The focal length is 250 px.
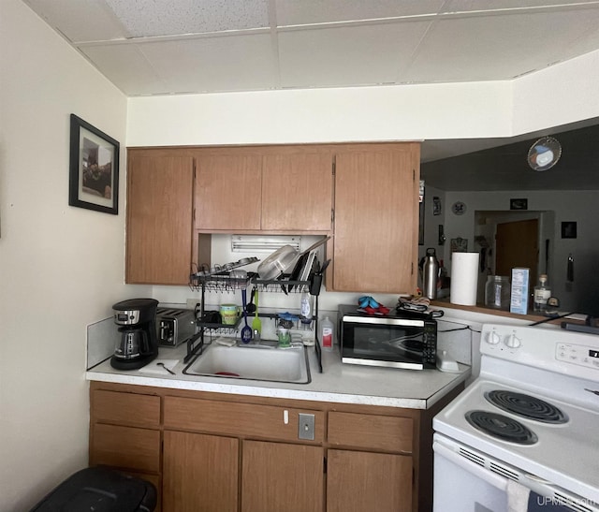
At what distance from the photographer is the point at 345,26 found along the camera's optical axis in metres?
1.06

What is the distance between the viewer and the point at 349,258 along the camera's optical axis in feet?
4.87

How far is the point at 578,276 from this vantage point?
11.4ft

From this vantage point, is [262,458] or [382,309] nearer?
[262,458]

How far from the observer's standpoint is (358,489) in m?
1.12

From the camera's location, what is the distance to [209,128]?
1.52 meters

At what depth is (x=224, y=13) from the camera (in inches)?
39.6

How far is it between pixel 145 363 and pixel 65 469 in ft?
1.79

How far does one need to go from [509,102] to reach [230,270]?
1.85 meters

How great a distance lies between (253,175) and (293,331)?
3.52 ft

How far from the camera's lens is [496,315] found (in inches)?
55.2

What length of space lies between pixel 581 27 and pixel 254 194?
5.41 ft

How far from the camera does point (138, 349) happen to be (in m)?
1.34

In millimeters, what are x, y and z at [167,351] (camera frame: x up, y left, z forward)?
(-594, 825, 1536)

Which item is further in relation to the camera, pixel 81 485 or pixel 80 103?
pixel 80 103

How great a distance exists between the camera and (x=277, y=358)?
1574mm

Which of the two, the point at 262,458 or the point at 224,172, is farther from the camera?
the point at 224,172

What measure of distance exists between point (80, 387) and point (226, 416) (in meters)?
0.78

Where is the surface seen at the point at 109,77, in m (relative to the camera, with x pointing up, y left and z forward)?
(1.01, 1.07, 1.39)

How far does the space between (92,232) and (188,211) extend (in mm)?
497

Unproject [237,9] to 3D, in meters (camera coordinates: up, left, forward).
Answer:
(0.99, 0.25, 0.99)
